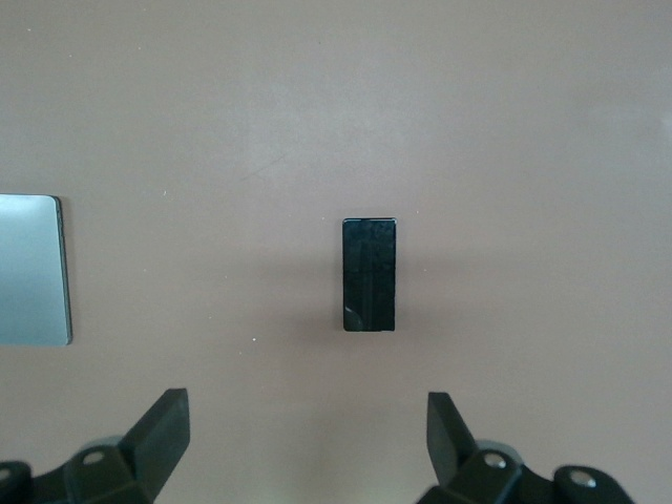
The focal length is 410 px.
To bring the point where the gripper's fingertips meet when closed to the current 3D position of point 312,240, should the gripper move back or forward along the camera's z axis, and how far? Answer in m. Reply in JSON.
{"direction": "forward", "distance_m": 0.391}

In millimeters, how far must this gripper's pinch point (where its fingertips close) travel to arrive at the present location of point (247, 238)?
415

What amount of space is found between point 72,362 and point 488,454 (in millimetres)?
646

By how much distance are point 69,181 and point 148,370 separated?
284 millimetres

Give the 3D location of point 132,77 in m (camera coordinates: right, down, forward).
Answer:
(-0.266, -0.229, 0.521)

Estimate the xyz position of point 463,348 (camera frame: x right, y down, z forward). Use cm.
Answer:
(17.8, 13.5, 57.8)

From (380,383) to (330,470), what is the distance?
160 mm

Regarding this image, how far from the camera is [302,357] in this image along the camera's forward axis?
0.582 m

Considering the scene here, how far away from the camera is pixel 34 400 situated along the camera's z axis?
0.593 meters

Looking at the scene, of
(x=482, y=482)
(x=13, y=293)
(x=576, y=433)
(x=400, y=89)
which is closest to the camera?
(x=482, y=482)

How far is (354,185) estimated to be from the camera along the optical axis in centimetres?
54.3

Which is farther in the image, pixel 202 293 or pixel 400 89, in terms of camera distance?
pixel 202 293

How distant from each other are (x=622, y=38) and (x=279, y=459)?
0.741 metres

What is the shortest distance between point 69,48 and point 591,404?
0.868 metres

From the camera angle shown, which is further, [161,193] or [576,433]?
[576,433]

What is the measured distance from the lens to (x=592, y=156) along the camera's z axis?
0.534 m

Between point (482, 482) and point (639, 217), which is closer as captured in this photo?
point (482, 482)

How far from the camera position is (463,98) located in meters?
0.523

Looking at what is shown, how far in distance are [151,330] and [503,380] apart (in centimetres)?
51.0

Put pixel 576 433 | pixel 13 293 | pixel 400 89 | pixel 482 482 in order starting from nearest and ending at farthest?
pixel 482 482
pixel 400 89
pixel 13 293
pixel 576 433

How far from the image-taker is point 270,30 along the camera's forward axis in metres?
0.512

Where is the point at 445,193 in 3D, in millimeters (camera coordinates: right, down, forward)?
(143, -80, 543)

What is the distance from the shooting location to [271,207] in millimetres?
548

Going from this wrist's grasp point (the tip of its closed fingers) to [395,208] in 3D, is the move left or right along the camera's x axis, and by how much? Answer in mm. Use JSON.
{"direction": "right", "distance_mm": 87}

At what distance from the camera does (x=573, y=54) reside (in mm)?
513

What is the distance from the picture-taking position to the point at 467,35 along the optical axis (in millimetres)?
511

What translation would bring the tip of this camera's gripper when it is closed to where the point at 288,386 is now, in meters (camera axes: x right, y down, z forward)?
(-0.062, 0.134, 0.425)
